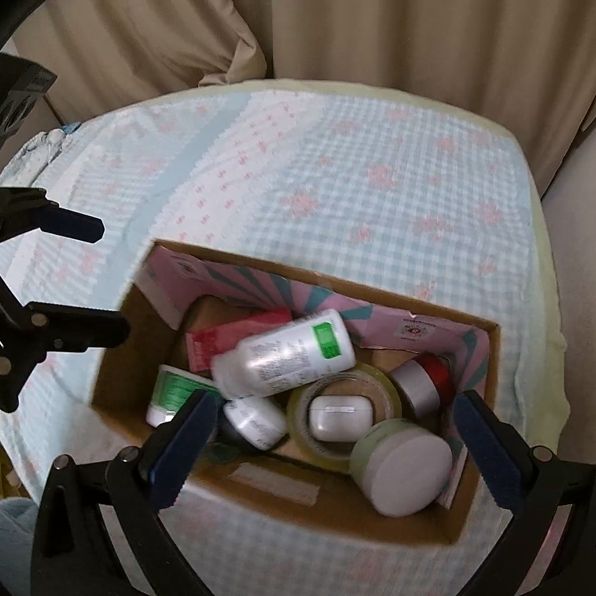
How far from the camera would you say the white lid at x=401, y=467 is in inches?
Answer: 6.1 inches
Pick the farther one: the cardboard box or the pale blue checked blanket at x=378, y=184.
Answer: the pale blue checked blanket
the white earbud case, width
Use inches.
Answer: 2.1 inches
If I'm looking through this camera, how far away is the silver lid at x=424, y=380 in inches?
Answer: 8.1 inches
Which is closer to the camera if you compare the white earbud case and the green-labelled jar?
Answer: the green-labelled jar
